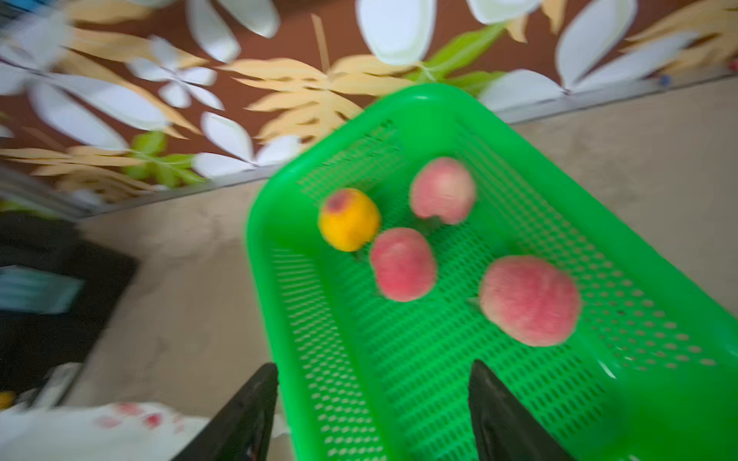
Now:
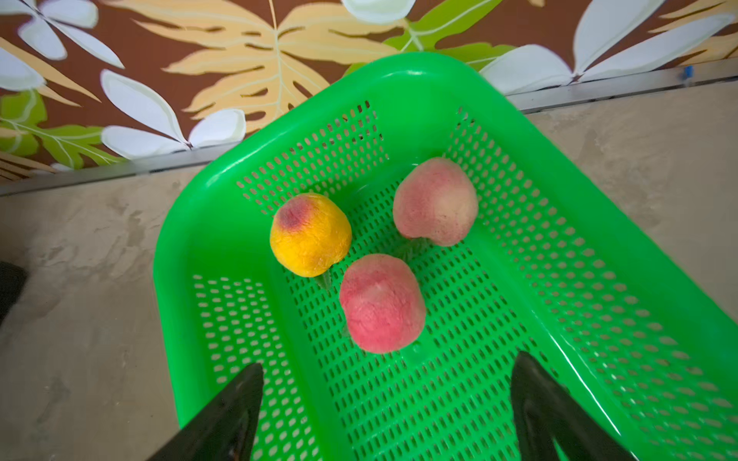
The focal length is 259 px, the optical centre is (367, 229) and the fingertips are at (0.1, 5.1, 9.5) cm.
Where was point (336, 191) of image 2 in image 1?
[369, 188]
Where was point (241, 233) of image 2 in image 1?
[299, 220]
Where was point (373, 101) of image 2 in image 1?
[393, 120]
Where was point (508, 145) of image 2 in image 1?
[495, 145]
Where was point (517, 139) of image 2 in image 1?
[502, 141]
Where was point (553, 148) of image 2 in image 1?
[530, 146]
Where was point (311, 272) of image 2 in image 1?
[349, 246]
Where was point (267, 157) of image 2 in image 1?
[317, 163]
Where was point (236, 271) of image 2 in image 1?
[295, 247]
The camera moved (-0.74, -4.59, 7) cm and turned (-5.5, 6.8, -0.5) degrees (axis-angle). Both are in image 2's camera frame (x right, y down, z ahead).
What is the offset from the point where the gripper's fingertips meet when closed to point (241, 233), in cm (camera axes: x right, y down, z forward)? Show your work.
Match in image 1: (299, 220)
Lens distortion: small
Without the rotation = (299, 220) rotated by (5.5, -6.8, 0.5) degrees = (264, 193)
Parallax in y = 193 − 233 = -40 px
Pixels from centre = 193 − 229 = -36 px
Depth = (focal length × move down − pixels from centre × move ahead) ÷ parallax = (259 × (-4.59) − (-36) × 7) ÷ (-40) = (-1188.81 − (-252)) ÷ (-40) = -936.81 ÷ (-40) = 23.4 cm
Right of the camera = (x − centre x) × depth ÷ focal length = (241 − 367) × 23.4 ÷ 259 = -11.4 cm
Down from the camera = (y − centre y) × depth ÷ focal length = (233 − 229) × 23.4 ÷ 259 = 0.4 cm
Offset = (right, down, depth) − fingertips = (-11.4, 0.4, 23.4) − (0.1, 5.1, 9.5) = (-11.5, -4.7, 13.9) cm
Between the fingers? no
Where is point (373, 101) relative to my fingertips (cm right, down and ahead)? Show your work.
Match in image 1: (393, 120)
Lens distortion: small, but non-square pixels can throw off triangulation
Depth by eye ≈ 21.8 cm
Right of the camera ≈ 0.5 cm
Down from the camera ≈ -10.1 cm
Offset = (right, down, depth) − fingertips = (0.5, -10.1, 21.8) − (0.1, 5.1, 9.5) = (0.4, -15.2, 12.3) cm
Between the fingers? no
